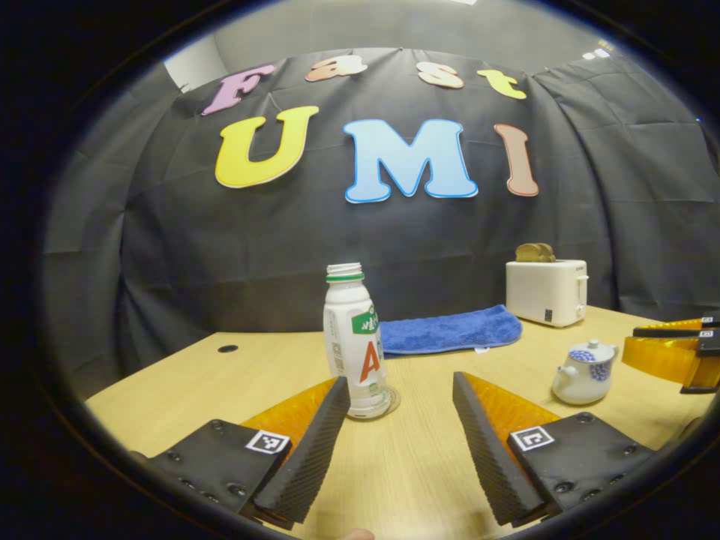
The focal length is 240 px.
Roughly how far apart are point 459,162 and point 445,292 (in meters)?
0.458

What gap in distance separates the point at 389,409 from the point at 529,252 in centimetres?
56.4

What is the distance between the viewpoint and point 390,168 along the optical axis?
0.627 meters

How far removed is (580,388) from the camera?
152mm

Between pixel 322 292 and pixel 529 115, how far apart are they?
1.177 m

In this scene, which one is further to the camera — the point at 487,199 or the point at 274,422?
the point at 487,199

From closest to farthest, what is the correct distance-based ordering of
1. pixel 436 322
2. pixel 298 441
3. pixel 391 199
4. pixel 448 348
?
pixel 298 441 → pixel 448 348 → pixel 436 322 → pixel 391 199

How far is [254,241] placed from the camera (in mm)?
643

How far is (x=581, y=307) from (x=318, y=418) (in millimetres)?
647

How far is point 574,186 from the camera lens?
0.634 m

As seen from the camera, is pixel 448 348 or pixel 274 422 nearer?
pixel 274 422

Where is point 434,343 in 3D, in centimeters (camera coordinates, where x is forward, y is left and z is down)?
(43.7, -14.4, 16.5)

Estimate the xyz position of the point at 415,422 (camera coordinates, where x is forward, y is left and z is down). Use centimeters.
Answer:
(23.2, -5.9, 21.2)

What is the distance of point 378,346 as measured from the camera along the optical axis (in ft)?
0.851

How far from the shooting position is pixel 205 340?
61.3 centimetres

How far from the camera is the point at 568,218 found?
2.075ft

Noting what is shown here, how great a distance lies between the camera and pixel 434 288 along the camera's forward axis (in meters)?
0.642
